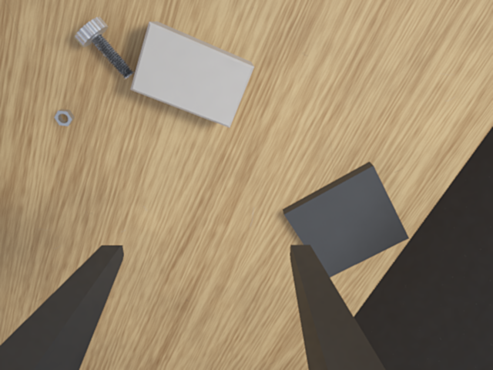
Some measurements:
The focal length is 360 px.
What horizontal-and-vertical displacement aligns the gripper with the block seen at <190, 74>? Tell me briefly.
18 millimeters to the left and 34 millimeters up.

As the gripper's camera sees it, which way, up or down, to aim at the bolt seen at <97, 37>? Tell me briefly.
That's a move up.

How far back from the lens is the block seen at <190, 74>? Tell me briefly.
Maybe 203 millimeters.

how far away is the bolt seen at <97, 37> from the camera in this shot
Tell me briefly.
Approximately 207 millimeters.

